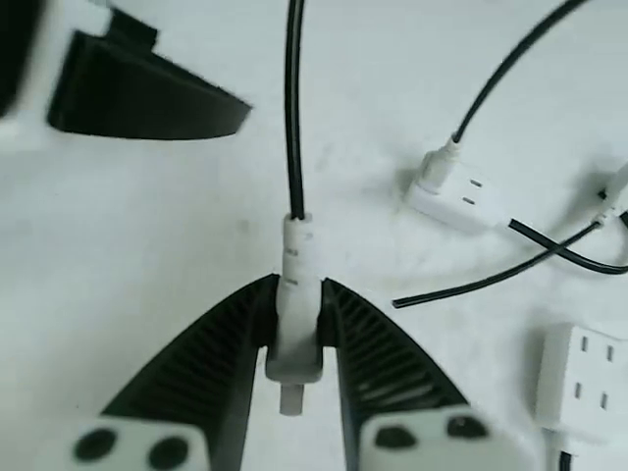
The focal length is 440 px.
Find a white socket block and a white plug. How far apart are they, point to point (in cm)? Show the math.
White socket block: pixel (581, 380), depth ≈ 21.5 cm
White plug: pixel (293, 315), depth ≈ 12.1 cm
Difference in the image plane ≈ 14.1 cm
Depth difference = 21.5 - 12.1 = 9.4 cm
Distance = √(difference in the image plane² + depth difference²) = √(14.1² + 9.4²) = 16.9 cm
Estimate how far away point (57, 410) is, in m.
0.213
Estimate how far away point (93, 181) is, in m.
0.266
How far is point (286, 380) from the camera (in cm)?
12.3
